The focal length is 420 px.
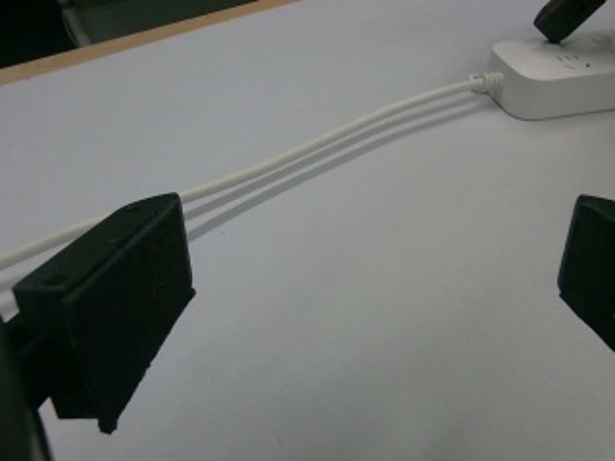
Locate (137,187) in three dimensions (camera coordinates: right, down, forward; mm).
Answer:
(-108, -28, 277)

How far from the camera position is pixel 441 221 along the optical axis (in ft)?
0.740

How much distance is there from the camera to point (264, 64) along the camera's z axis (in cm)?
40.1

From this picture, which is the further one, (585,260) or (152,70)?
(152,70)

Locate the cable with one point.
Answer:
(321, 146)

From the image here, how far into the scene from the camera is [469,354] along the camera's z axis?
0.168 m

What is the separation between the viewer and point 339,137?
27.5 cm

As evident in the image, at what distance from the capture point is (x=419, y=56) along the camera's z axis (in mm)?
386

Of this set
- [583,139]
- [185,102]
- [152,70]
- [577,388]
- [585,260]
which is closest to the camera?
[585,260]

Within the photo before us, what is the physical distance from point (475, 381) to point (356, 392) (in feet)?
0.156

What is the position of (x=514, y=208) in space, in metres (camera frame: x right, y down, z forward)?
(0.117, -0.013, 0.227)

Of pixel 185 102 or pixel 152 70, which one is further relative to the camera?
pixel 152 70

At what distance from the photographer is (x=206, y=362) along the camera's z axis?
180mm

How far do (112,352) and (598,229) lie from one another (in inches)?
3.64

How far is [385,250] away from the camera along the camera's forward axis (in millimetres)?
215

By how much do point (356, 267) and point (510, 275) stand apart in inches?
2.95

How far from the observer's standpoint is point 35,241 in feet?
0.813

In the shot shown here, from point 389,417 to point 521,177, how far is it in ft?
0.561
